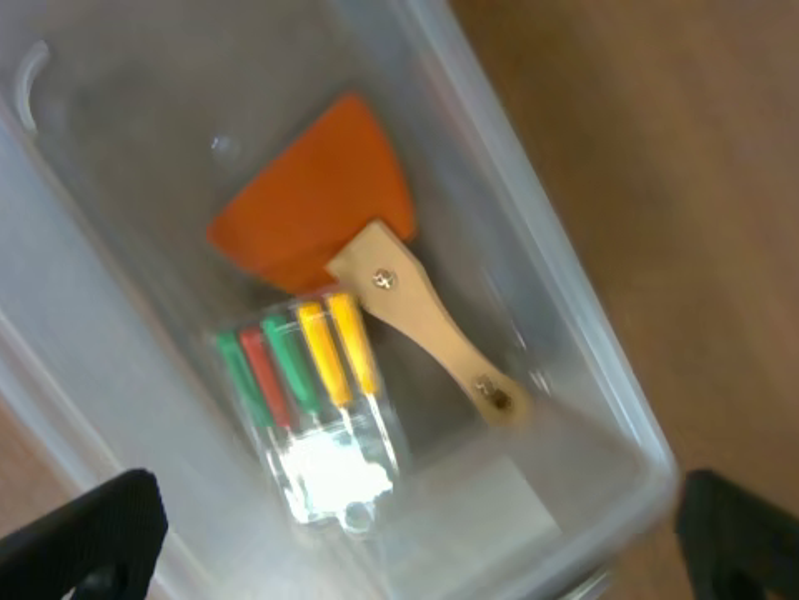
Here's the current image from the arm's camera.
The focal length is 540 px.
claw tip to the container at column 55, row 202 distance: 24.7 cm.
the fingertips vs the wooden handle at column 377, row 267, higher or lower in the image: Lower.
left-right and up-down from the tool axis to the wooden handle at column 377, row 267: Left by 1.9 cm, then down by 2.2 cm.
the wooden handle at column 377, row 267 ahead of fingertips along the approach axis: 16.7 cm.
